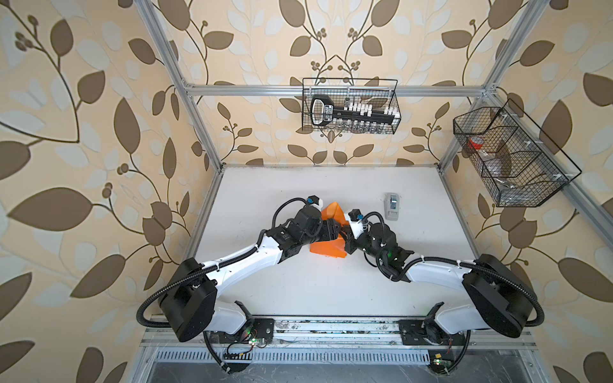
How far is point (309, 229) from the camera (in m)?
0.64
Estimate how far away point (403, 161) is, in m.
1.24
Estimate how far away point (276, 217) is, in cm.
74.9
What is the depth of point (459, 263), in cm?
50.0
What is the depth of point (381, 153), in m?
1.20
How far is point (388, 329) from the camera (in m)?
0.77
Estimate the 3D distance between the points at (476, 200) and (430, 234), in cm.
25.5
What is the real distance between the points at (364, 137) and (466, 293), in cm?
80.0
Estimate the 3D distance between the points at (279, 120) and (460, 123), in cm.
72.4
